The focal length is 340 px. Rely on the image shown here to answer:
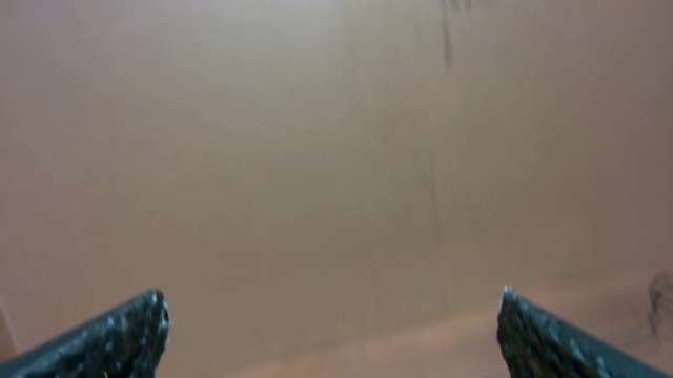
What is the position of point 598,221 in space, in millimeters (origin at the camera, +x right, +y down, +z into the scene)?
(578, 69, 750)

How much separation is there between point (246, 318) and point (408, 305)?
33.2 centimetres

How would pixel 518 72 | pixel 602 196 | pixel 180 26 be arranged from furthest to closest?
pixel 602 196 → pixel 518 72 → pixel 180 26

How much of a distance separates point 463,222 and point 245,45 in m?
0.534

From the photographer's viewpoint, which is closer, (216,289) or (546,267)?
(216,289)

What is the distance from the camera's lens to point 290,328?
2.255 ft

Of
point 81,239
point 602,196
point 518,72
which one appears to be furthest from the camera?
point 602,196

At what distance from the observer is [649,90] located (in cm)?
70.7

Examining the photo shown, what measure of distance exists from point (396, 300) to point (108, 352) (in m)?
0.692

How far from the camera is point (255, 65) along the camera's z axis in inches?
23.09

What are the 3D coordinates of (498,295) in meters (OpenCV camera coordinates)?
(0.354, 0.233, 0.747)

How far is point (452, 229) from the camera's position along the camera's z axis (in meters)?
0.703

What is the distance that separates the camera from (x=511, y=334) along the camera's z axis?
0.290 feet

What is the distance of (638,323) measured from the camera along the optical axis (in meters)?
0.622

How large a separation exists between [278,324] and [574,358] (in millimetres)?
681

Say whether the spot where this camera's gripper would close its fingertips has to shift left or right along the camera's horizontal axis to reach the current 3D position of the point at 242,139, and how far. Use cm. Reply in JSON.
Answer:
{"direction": "left", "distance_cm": 16.8}

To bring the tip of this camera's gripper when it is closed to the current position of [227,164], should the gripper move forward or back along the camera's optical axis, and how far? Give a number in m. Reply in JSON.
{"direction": "forward", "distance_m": 0.516}

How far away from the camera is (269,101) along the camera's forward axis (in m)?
0.602

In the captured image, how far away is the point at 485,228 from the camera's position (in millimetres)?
713

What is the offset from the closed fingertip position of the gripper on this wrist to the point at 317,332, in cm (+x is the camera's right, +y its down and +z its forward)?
(-4.2, 25.8, 60.3)

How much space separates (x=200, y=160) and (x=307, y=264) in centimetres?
27.8

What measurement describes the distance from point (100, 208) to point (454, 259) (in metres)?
0.682

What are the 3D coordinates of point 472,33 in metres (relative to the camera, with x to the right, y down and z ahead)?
(0.251, -0.292, 0.631)

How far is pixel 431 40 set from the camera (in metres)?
0.622

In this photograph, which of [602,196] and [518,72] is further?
[602,196]

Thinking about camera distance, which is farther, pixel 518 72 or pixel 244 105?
pixel 518 72

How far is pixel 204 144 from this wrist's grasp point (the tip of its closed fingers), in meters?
0.566
